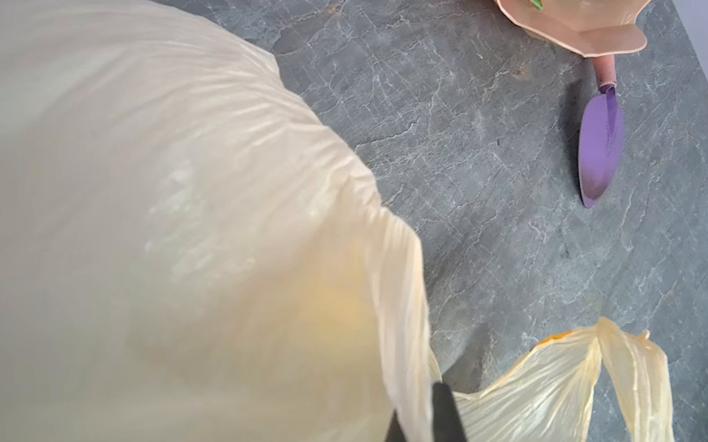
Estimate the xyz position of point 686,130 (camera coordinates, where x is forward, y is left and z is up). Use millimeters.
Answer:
(415, -403, 102)

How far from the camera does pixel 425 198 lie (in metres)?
0.299

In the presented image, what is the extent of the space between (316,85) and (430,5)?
0.420 feet

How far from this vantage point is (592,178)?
0.341 meters

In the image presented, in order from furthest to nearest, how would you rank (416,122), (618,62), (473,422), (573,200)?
1. (618,62)
2. (573,200)
3. (416,122)
4. (473,422)

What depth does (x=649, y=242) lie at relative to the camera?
0.371 meters

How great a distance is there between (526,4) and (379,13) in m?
0.137

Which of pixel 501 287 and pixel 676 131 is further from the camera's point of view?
pixel 676 131

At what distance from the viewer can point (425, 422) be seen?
0.262 feet

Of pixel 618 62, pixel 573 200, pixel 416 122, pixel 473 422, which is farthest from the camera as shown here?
pixel 618 62

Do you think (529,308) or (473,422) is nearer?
(473,422)

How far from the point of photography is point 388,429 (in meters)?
0.081

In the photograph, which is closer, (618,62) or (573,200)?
(573,200)

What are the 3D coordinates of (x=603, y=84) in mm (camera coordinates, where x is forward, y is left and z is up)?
(345, -245, 125)

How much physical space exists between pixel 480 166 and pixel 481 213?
37 millimetres

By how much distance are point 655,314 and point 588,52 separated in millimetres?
252

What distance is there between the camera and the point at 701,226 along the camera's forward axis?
1.317ft

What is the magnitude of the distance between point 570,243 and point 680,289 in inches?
6.35

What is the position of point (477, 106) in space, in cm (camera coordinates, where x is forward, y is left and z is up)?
(32.4, -10.9, 9.3)

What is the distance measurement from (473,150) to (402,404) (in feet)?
0.874

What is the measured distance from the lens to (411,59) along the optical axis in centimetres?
30.9

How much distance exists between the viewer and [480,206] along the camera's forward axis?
313 mm

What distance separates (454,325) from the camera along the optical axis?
296 millimetres
